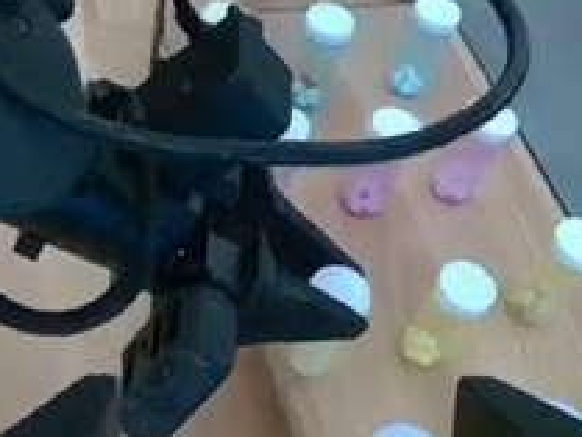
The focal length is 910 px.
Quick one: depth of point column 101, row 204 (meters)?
Estimated at 0.314 meters.
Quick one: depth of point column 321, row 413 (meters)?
Estimated at 0.425 meters.
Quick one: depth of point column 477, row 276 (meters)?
Estimated at 0.416 meters.
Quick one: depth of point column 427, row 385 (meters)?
Estimated at 0.448 meters.
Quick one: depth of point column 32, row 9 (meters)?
Estimated at 0.251 meters.
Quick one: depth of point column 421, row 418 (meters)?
Estimated at 0.435 meters.
